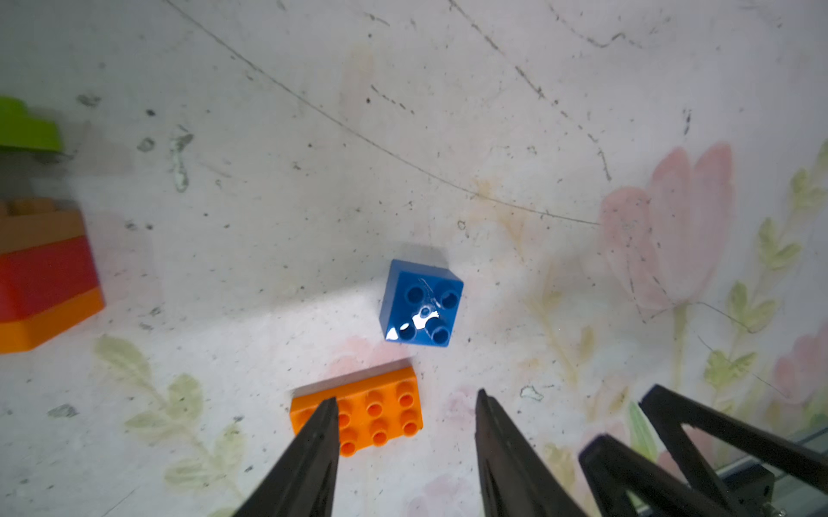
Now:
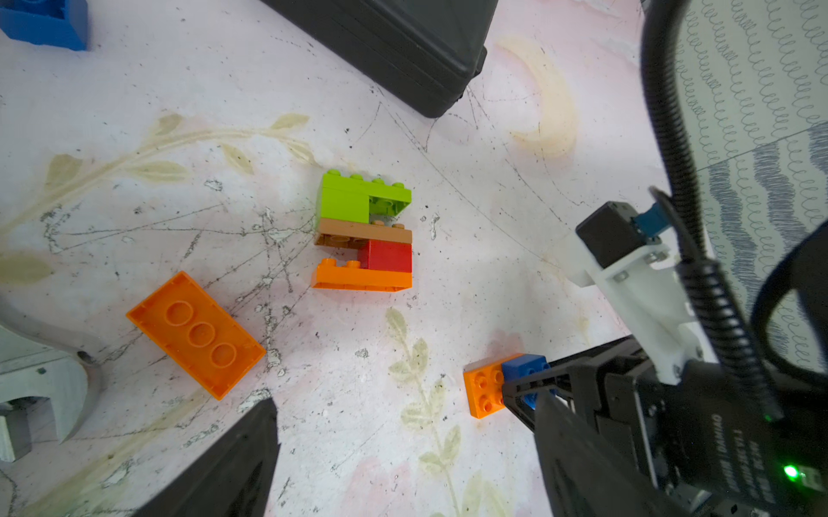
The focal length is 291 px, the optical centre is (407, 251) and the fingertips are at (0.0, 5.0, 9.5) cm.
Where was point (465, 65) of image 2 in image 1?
out of view
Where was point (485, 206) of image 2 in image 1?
[326, 87]
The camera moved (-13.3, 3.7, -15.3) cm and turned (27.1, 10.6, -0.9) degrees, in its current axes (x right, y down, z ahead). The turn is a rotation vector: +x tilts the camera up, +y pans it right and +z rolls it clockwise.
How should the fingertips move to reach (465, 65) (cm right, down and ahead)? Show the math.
In image 1: out of view, so can't triangulate
Depth by eye: about 22.0 cm
Right of the camera: about 4.3 cm
Down from the camera: about -13.2 cm
From the fingertips = (right, down, depth) - fingertips = (4.3, -13.2, 22.0) - (0.0, 5.0, 9.5) = (4.3, -18.2, 12.5) cm
Would closing now pinch that exact spot? no
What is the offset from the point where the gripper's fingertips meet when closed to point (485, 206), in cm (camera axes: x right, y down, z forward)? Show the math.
In image 1: (326, 87)
Lens distortion: small
With the camera's turn undone = (326, 87) rotated by (-27.1, -10.6, 0.9) degrees = (281, 233)
Parallax in x = 281 - 485 = -204 px
Pixels from centre = 281 - 407 = -126 px
Depth = (focal length * move right - pixels from centre * move ahead) / parallax = (291 * (-13.3) - (-126) * (-15.3)) / (-204) = (-3870.3 - 1927.8) / (-204) = -5798.1 / (-204) = 28.4 cm
Right of the camera: about 7.6 cm
Down from the camera: about -4.2 cm
From the fingertips = (right, down, depth) - fingertips = (7.6, -4.2, 28.4) - (0.0, 5.0, 9.5) = (7.6, -9.2, 18.9) cm
Would closing now pinch that exact spot? no
